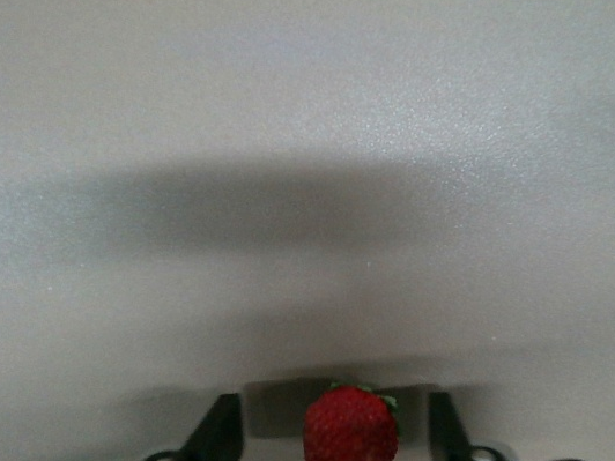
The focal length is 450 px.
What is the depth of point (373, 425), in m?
0.137
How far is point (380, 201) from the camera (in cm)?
14.4
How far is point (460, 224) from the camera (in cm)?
14.6
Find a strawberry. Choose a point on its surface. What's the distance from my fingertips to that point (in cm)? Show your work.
Where the fingertips would meet: pixel (335, 410), depth ~ 16.4 cm
Strawberry: pixel (350, 430), depth ~ 13.4 cm
Ahead = object depth - fingertip depth = 13.4 - 16.4 = -3.0 cm
Right of the fingertips ~ 0.7 cm
Down from the fingertips ~ -0.5 cm
Straight-line distance = sqrt(ahead**2 + right**2 + down**2) = sqrt((-3.0)**2 + 0.7**2 + (-0.5)**2) = 3.1 cm
